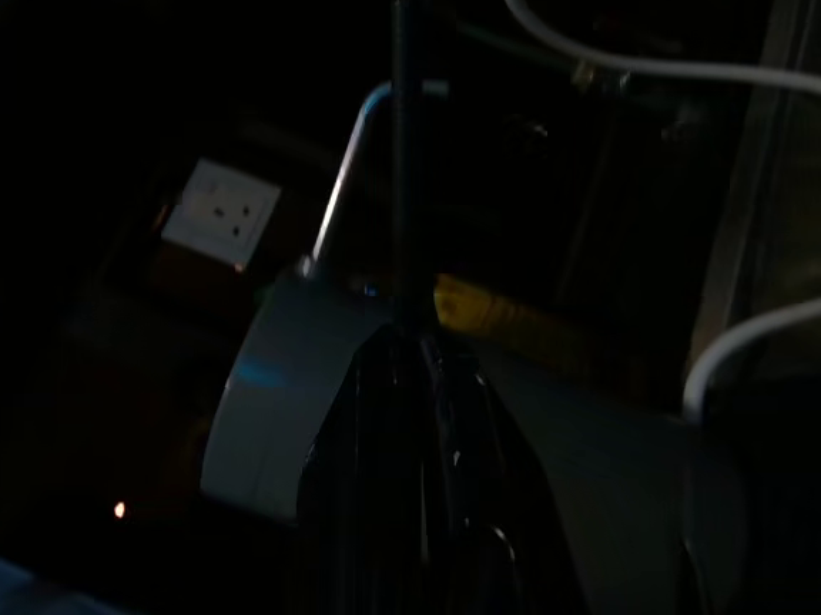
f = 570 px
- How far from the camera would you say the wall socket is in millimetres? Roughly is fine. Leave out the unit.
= 506
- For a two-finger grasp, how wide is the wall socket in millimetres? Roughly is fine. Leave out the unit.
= 80
